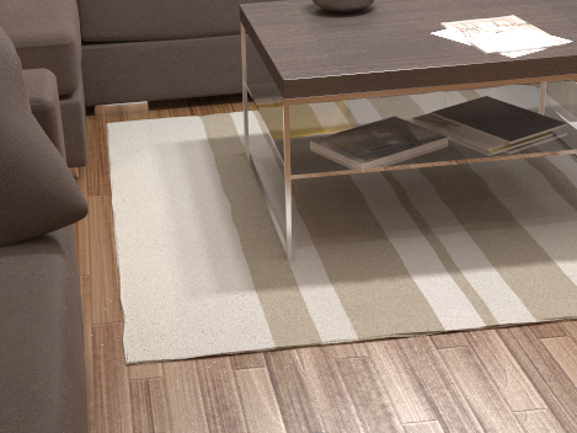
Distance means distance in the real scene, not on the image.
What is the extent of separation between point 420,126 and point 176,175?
90cm

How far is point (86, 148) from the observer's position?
4073 mm

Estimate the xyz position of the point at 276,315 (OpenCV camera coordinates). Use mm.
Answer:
(-34, 264, 2926)

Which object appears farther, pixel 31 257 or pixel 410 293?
pixel 410 293

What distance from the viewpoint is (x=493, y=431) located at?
8.14ft

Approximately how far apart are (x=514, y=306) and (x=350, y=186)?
901 millimetres

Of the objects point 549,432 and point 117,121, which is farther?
point 117,121

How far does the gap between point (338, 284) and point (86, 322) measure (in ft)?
2.32

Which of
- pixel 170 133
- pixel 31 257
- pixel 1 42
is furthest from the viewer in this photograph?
pixel 170 133

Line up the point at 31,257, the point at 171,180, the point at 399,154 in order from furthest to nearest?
the point at 171,180 > the point at 399,154 > the point at 31,257

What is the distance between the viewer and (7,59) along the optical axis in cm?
221

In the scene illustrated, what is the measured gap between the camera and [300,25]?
137 inches

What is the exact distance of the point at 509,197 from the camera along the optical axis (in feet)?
11.7

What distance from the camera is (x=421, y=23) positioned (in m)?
3.44

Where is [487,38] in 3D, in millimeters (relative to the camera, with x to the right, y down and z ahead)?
(578, -519, 3246)

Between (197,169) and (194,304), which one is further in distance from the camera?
(197,169)

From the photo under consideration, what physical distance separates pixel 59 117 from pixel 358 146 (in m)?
1.11

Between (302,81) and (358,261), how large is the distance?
1.85 ft

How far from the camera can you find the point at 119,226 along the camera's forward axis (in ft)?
11.3

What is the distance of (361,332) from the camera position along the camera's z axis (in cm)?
284

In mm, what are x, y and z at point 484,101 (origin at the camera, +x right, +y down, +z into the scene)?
(624, -370, 3577)

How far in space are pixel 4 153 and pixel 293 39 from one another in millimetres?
1417

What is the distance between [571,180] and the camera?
12.1 ft
